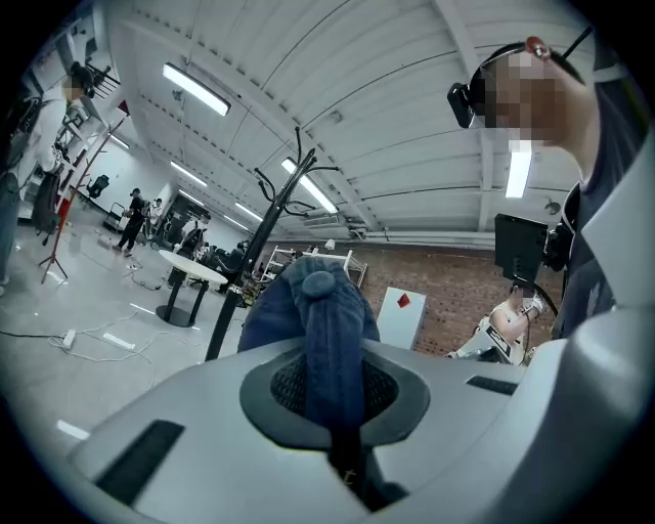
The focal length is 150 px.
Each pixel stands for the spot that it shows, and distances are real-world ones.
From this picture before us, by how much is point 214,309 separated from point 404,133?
3.917 metres

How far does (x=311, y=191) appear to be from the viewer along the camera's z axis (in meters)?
2.287

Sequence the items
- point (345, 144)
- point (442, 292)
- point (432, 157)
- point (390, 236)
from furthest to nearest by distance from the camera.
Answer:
point (390, 236) → point (442, 292) → point (345, 144) → point (432, 157)

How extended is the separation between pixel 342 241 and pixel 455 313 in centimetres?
274.5

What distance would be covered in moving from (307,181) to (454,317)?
2.909m

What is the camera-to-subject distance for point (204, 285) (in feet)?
5.660

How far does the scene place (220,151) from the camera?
2.424 m

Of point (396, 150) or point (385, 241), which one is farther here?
point (385, 241)

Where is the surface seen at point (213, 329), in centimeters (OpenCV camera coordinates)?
(-163.0, 101.5, 179.5)

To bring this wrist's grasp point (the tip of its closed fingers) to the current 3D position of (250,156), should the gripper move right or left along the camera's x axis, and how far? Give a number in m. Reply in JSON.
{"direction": "left", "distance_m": 1.451}

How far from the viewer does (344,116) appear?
1.333 metres

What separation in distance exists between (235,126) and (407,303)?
11.775ft

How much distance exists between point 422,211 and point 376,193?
2.687 feet

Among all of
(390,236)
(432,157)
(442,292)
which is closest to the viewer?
(432,157)

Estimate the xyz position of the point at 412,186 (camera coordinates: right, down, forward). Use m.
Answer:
(1.209, -1.014, 1.906)

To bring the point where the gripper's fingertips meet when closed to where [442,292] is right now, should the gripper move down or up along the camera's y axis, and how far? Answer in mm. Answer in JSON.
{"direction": "down", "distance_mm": 467}

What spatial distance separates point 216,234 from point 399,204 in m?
5.494

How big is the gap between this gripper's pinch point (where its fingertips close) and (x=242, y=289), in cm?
55.0

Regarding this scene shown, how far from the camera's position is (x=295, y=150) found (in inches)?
79.51

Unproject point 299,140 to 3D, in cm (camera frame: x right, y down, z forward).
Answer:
(-12.7, -53.3, 59.3)

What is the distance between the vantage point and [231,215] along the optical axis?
189.19 inches

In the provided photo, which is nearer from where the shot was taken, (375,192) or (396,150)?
(396,150)

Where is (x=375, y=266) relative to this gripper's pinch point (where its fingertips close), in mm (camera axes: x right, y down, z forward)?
(919, 110, 2814)

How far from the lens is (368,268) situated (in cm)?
299.2

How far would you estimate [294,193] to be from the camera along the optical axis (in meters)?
3.168

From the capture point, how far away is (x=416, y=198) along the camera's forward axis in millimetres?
2051
